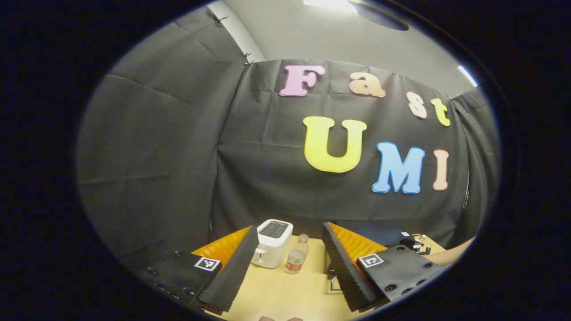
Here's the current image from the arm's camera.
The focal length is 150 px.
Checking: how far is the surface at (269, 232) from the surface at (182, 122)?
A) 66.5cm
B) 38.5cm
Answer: A
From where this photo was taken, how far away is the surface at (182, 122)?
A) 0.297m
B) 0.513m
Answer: B
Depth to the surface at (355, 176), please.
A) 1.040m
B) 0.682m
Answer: B
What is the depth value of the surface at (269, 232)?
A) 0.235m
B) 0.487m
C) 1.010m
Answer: B
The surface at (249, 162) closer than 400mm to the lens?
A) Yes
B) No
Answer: B
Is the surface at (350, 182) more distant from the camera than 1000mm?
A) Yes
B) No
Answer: B
